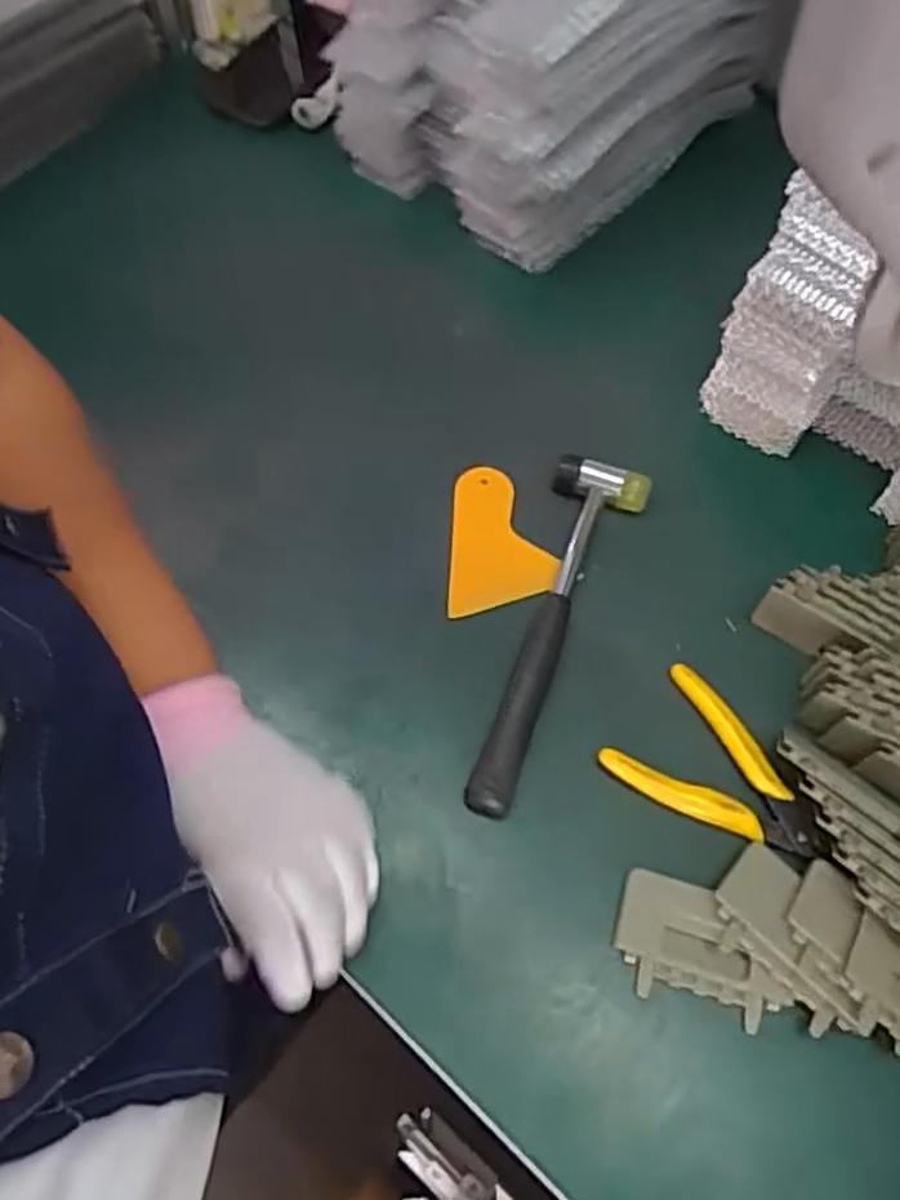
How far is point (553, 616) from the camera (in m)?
0.484
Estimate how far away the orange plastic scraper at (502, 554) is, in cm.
52.8
